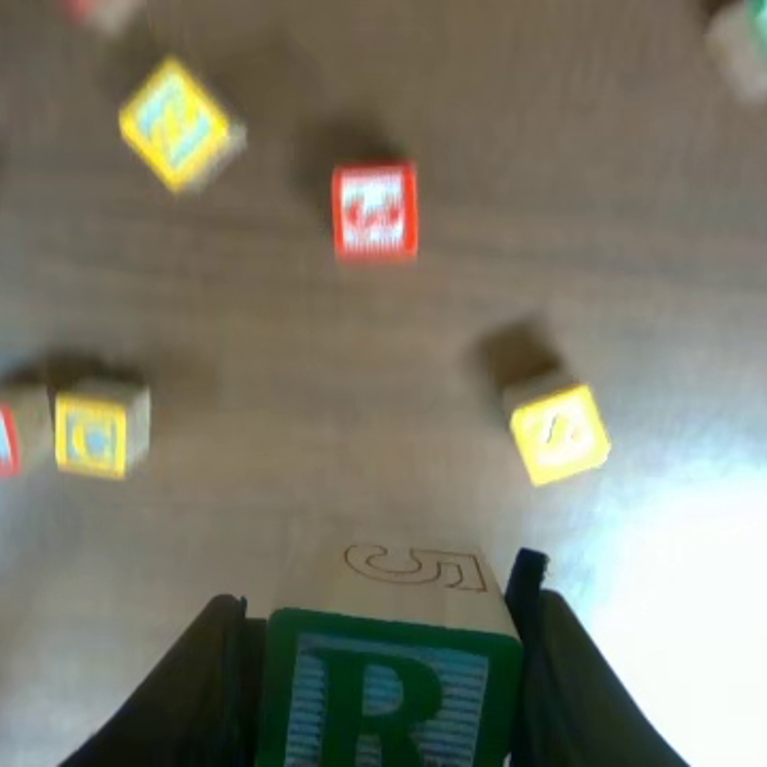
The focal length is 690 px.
### Tell me if the red-faced cube at <373, 188> is wider than 2 in.
Nope.

